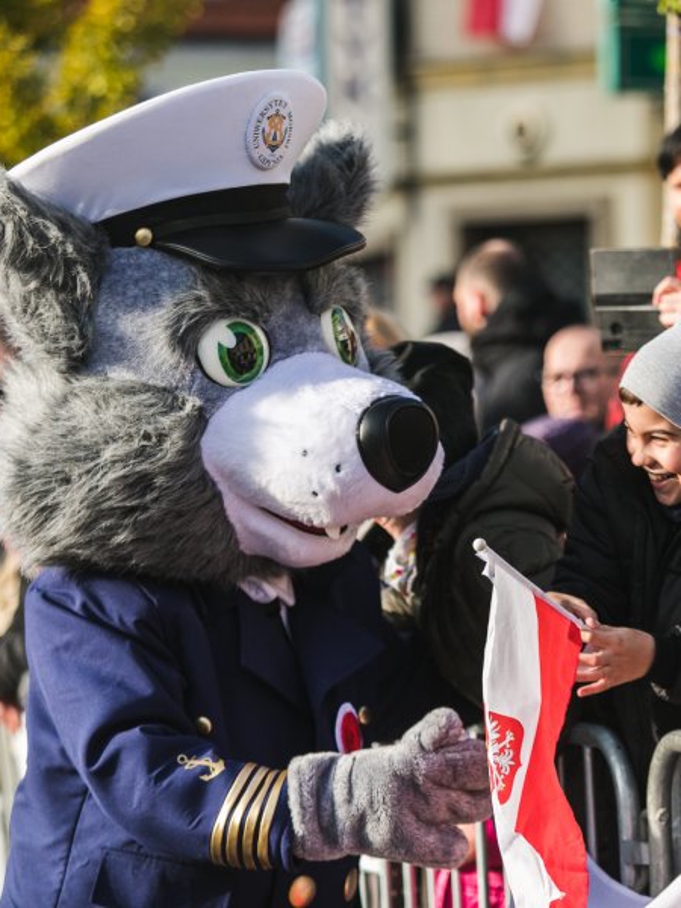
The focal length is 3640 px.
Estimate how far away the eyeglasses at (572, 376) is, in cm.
1203.7
